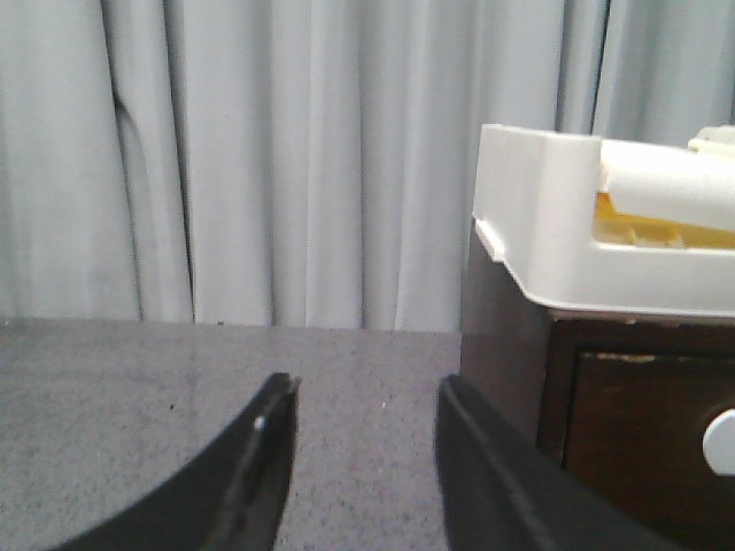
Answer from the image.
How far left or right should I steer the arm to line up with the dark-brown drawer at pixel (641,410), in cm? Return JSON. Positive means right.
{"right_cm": 12.0}

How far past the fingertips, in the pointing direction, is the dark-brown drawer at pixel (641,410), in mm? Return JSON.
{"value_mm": 109}

